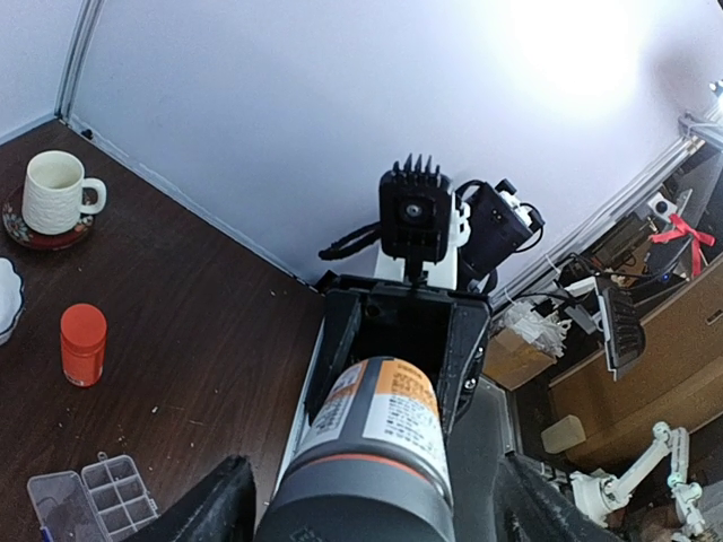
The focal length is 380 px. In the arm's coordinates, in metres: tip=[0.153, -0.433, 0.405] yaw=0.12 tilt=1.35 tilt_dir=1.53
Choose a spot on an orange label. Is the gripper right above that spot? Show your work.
Orange label: at (400, 378)
Going straight down, the gripper lands at: (375, 479)
Offset right in the picture: about 0.021 m
Offset up in the picture: about 0.051 m
Picture right, in the arm's axes = (cos(yaw), sin(yaw)) = (cos(0.12), sin(0.12)) = (0.993, 0.120)
Picture up, in the arm's axes = (-sin(yaw), cos(yaw)) = (-0.120, 0.993)
Move = offset right * picture right + offset up * picture up = 0.021 * (0.993, 0.120) + 0.051 * (-0.120, 0.993) = (0.015, 0.053) m
Goal = tip + move = (0.153, -0.433) + (0.015, 0.053) = (0.168, -0.380) m
Length of the move = sqrt(0.015^2 + 0.053^2) = 0.055 m
Lined up (within 0.02 m)? 0.055 >= 0.02, so no
